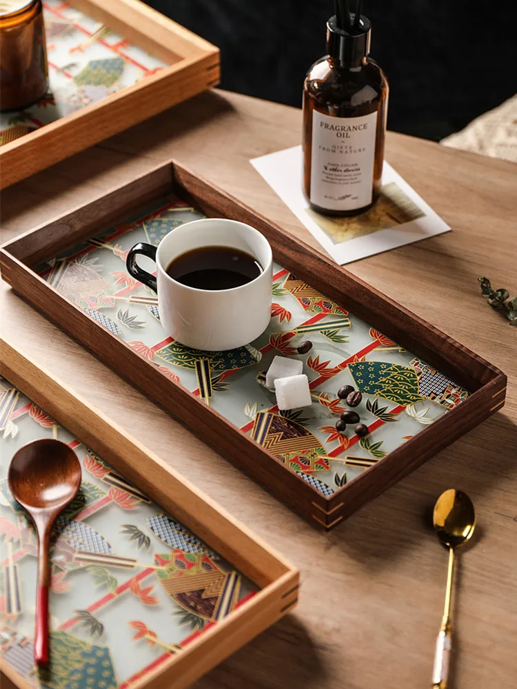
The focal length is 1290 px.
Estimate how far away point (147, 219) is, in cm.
97.5
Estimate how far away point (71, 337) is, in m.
0.898
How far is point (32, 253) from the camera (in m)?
0.936
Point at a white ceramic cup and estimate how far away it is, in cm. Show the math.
Location: (209, 304)
Endpoints: (163, 237), (256, 337)
Size in the image = √((256 − 163)² + (337 − 237)²) = 137 px
Physical size ≈ 9.1 cm
Depth = focal length × physical size / size in the image = 1290 × 9.1 / 137 = 85.7 cm
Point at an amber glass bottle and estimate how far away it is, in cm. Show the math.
Location: (344, 122)
Endpoints: (340, 215), (351, 14)
Size in the image = √((351 − 340)² + (215 − 14)²) = 201 px
Physical size ≈ 14.6 cm
Depth = focal length × physical size / size in the image = 1290 × 14.6 / 201 = 93.7 cm
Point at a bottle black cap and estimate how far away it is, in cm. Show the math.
Location: (349, 40)
Endpoints: (328, 54), (371, 25)
Size in the image = √((371 − 328)² + (54 − 25)²) = 52 px
Physical size ≈ 3.6 cm
Depth = focal length × physical size / size in the image = 1290 × 3.6 / 52 = 89.3 cm
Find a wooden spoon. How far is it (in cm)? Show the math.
Location: (45, 502)
Endpoints: (41, 663), (47, 438)
Size in the image = √((47 − 41)² + (663 − 438)²) = 225 px
Physical size ≈ 13.7 cm
Depth = focal length × physical size / size in the image = 1290 × 13.7 / 225 = 78.5 cm
